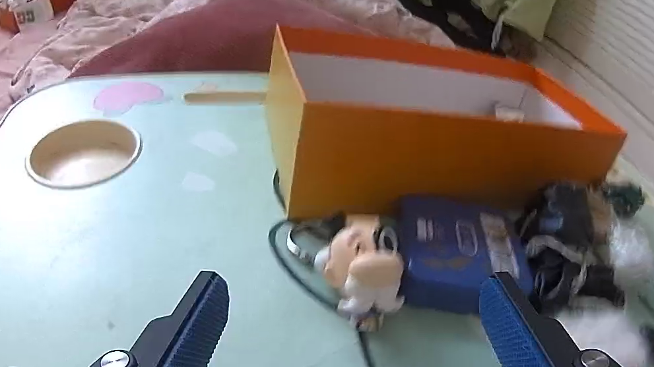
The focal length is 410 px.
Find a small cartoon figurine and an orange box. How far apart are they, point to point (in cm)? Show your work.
Small cartoon figurine: pixel (362, 264), depth ≈ 14.7 cm
Orange box: pixel (373, 121), depth ≈ 18.1 cm
Offset across the image ≈ 5.7 cm
Depth offset = 18.1 - 14.7 = 3.4 cm
Total distance = √(offset across the image² + depth offset²) = √(5.7² + 3.4²) = 6.6 cm
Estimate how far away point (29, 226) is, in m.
0.158
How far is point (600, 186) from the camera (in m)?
0.261
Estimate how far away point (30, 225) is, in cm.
15.9
